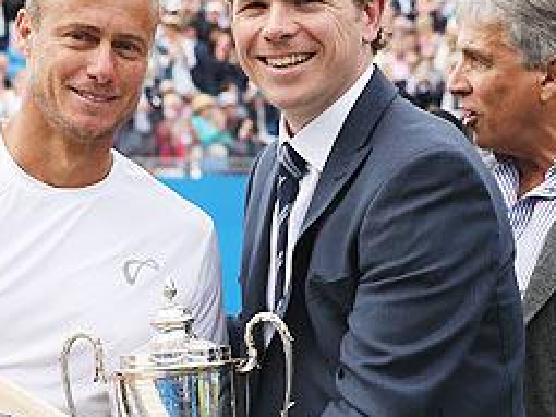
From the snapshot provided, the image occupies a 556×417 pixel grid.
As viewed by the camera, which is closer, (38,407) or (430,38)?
(38,407)

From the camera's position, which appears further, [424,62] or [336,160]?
[424,62]

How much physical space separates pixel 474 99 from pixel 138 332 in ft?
3.27

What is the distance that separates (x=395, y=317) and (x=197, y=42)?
72.4ft

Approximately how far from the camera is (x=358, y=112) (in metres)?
3.35

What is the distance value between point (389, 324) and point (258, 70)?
532 mm

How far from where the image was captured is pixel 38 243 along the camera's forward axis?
11.8 feet

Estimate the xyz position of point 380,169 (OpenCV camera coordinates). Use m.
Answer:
(0.16, -0.06, 3.23)

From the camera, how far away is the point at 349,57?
3362 mm

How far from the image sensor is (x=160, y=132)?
2109 centimetres

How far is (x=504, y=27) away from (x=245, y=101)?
65.5ft

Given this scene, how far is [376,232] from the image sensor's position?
3.17m

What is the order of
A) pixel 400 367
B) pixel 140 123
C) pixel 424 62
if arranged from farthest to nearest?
pixel 424 62, pixel 140 123, pixel 400 367

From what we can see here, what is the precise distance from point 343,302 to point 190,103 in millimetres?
19674

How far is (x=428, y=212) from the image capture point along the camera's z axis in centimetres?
317

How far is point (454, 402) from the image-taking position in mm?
3195

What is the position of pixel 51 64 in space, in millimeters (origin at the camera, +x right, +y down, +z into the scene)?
(-391, -249, 3541)

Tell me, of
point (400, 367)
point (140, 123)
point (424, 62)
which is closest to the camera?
point (400, 367)

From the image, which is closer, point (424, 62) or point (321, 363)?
point (321, 363)

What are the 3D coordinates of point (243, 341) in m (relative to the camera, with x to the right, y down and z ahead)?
(-0.06, 0.23, 3.61)

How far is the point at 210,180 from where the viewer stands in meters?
20.7

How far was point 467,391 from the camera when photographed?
3202 mm

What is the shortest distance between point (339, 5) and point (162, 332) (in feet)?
1.98
